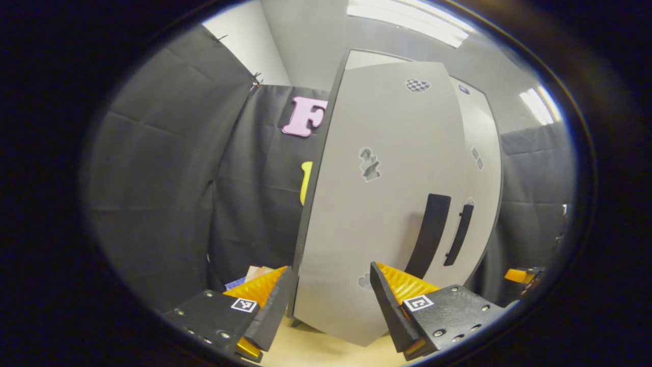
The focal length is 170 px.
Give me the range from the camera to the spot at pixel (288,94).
39.9 inches
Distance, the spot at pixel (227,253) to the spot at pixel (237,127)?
36.7 inches
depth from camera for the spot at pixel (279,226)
35.0 inches
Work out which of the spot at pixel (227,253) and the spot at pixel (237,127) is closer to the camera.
the spot at pixel (227,253)
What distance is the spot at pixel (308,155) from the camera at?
38.4 inches
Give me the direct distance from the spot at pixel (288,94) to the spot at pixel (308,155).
23.5 inches
